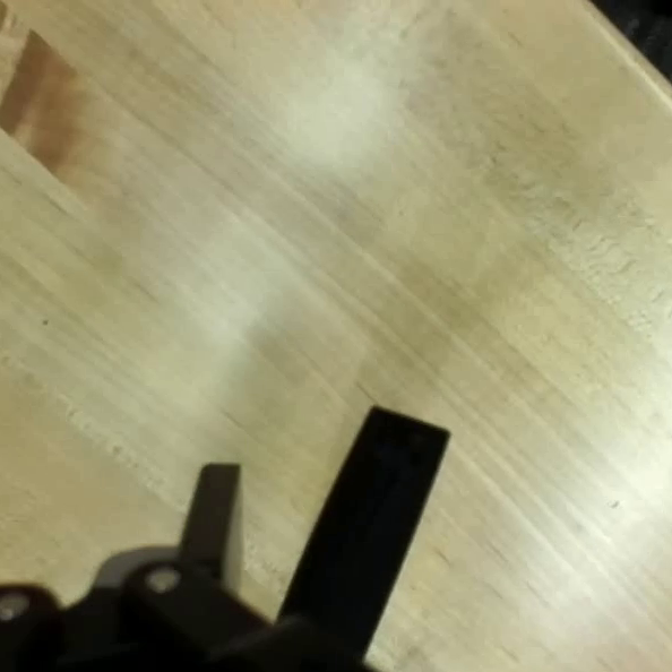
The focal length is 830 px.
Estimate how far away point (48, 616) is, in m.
0.105
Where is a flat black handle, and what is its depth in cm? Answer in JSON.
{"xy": [370, 522], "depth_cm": 16.5}
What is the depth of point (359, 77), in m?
0.227
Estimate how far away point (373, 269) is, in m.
0.237
